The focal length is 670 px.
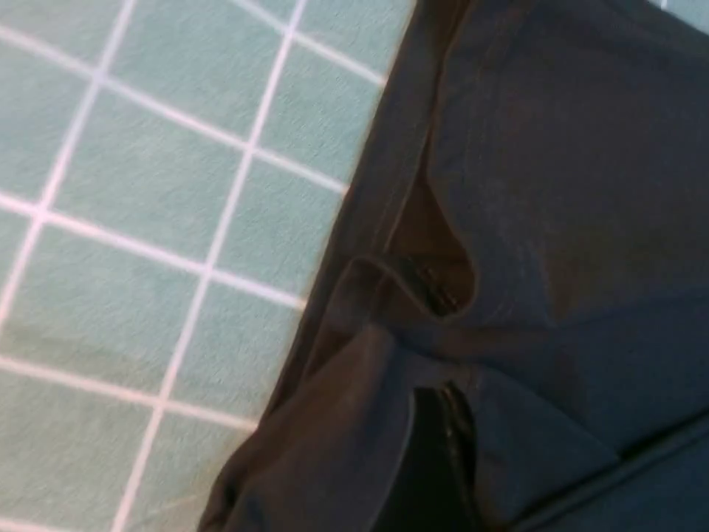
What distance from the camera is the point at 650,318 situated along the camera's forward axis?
10.03 inches

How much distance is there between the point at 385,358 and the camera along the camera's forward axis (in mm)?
207

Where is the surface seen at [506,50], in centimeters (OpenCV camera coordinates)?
(5.4, -7.7, 24.0)

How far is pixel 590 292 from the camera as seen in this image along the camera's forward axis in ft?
0.799

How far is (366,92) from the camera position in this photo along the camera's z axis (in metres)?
0.221

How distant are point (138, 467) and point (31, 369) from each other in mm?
39

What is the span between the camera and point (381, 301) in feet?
0.707

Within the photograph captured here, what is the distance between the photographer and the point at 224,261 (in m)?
0.199

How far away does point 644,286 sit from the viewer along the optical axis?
0.253 metres

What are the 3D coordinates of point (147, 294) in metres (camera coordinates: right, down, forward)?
(-0.059, 0.008, 0.189)

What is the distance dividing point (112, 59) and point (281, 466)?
126 millimetres

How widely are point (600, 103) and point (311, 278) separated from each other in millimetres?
134

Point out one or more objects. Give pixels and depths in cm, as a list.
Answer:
- shirt [570, 222]: 24.6 cm

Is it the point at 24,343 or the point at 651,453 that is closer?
the point at 24,343

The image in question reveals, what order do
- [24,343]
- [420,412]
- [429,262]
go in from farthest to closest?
[429,262]
[24,343]
[420,412]

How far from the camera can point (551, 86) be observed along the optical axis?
24.8cm

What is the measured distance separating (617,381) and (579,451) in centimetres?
3.0

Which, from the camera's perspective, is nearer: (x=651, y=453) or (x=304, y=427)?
(x=304, y=427)
